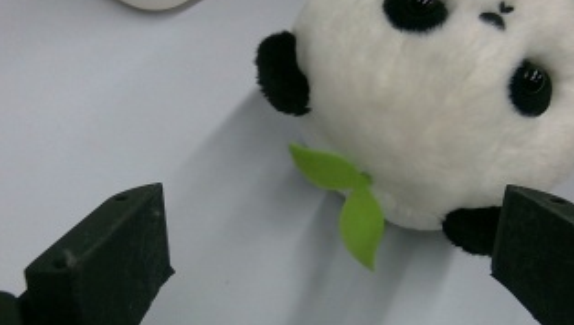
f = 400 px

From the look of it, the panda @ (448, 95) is 13.7 centimeters from the camera.
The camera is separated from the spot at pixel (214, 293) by 18.1 centimeters.
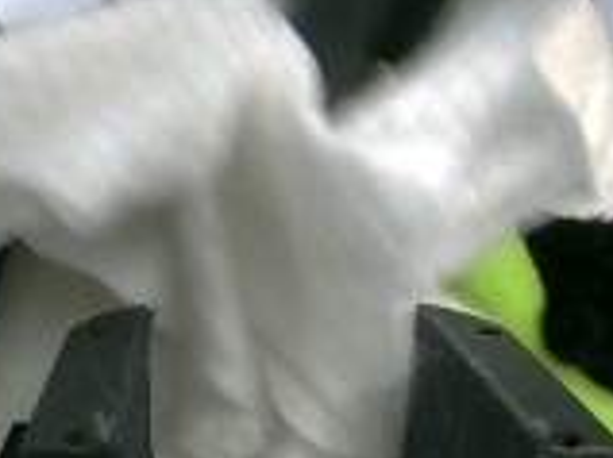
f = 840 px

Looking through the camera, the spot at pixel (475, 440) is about 8.3 centimeters away.
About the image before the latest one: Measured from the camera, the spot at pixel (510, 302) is 19.2 centimeters away.
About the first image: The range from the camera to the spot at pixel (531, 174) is 15.2 centimeters.
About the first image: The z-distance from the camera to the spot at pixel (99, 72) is 24.5 centimeters.
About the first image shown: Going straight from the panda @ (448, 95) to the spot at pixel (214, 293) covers 12.9 centimeters.
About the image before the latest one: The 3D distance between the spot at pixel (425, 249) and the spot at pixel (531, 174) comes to 6.9 centimeters.
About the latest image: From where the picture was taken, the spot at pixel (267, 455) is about 11.8 centimeters away.
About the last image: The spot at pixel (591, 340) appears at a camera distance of 13.8 centimeters.
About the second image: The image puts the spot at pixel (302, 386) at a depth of 11.7 centimeters.
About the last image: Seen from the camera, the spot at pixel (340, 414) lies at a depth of 11.8 centimeters.
